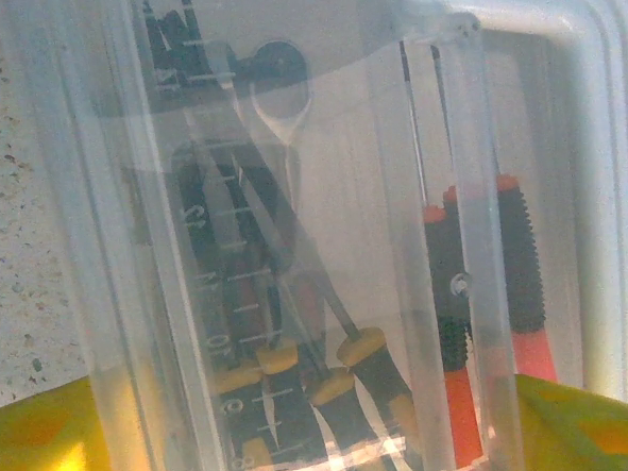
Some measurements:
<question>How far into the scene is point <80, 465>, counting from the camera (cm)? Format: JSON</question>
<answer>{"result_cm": 6.2}</answer>
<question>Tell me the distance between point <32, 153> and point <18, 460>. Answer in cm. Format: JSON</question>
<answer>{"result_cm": 14.7}</answer>
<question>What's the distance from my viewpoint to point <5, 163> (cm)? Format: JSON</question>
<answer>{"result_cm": 16.7}</answer>
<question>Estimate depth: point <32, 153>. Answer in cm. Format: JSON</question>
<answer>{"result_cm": 16.9}</answer>
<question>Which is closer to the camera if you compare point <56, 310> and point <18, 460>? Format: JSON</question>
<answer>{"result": "point <18, 460>"}</answer>
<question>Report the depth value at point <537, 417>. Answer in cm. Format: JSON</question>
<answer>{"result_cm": 7.1}</answer>
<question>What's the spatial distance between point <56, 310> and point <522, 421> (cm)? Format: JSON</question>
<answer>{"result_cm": 17.7}</answer>
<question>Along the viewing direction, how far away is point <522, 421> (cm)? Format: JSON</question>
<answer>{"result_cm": 7.7}</answer>
